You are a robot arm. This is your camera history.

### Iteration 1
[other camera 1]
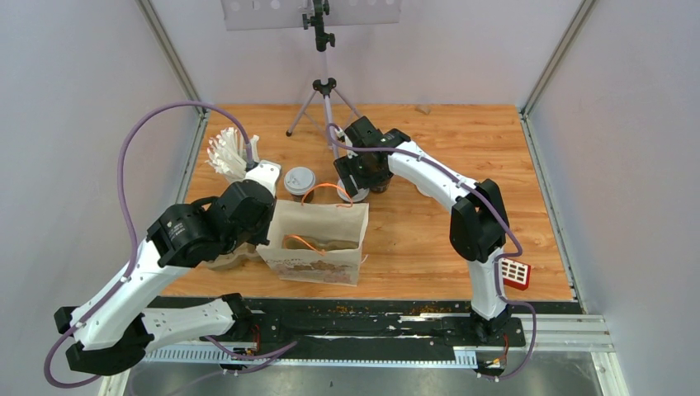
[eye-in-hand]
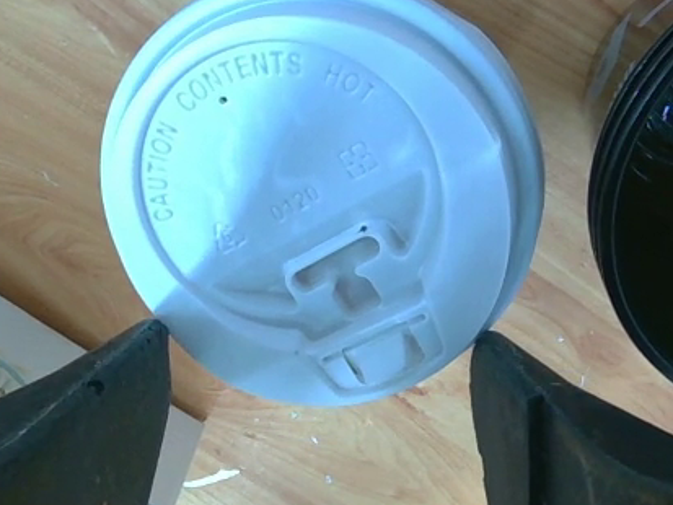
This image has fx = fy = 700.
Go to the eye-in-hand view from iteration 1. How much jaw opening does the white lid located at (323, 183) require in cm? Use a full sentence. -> The width of the white lid located at (323, 183) is 8.4 centimetres.

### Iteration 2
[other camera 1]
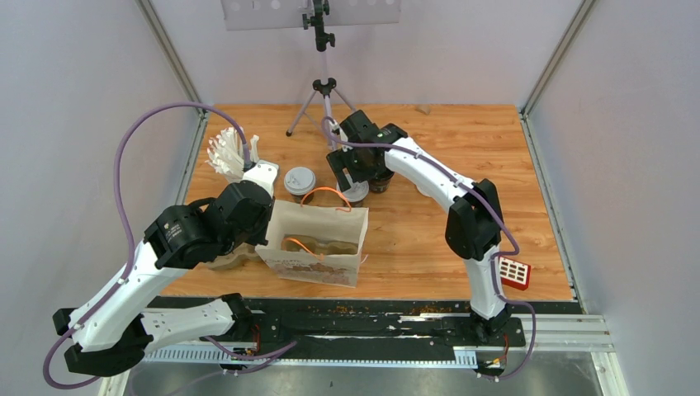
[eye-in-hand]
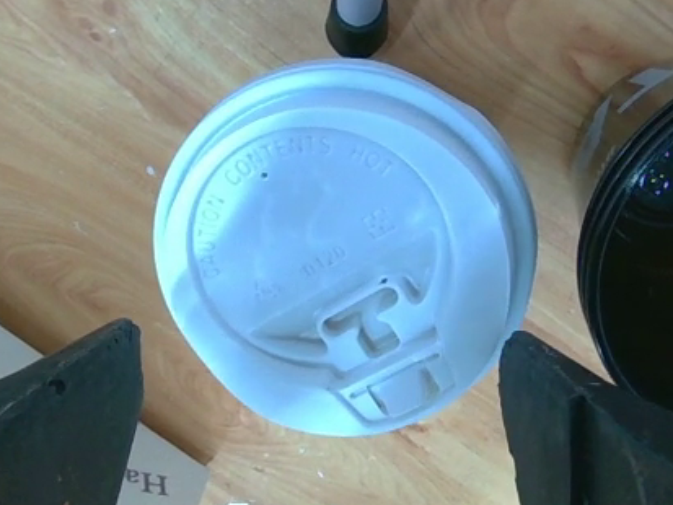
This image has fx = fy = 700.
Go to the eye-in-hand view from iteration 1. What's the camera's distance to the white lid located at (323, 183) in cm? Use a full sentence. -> The picture puts the white lid located at (323, 183) at a depth of 12.9 centimetres.
